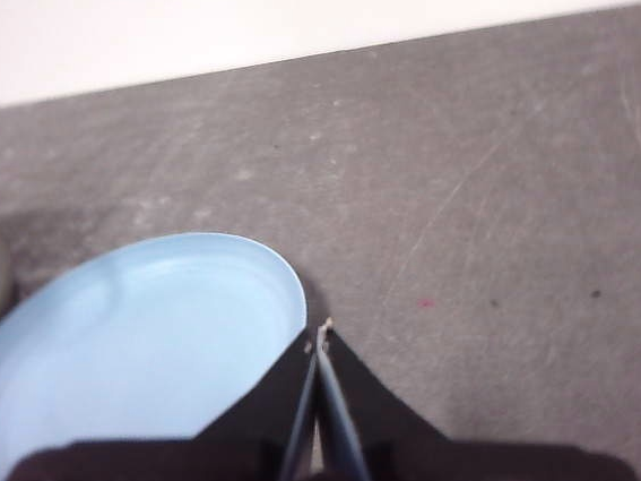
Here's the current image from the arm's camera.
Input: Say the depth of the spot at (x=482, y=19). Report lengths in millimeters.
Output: 696 millimeters
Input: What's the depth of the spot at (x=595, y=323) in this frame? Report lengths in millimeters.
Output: 265 millimeters
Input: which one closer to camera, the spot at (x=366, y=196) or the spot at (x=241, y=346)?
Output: the spot at (x=241, y=346)
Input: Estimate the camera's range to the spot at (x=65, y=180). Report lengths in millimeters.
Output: 543 millimeters
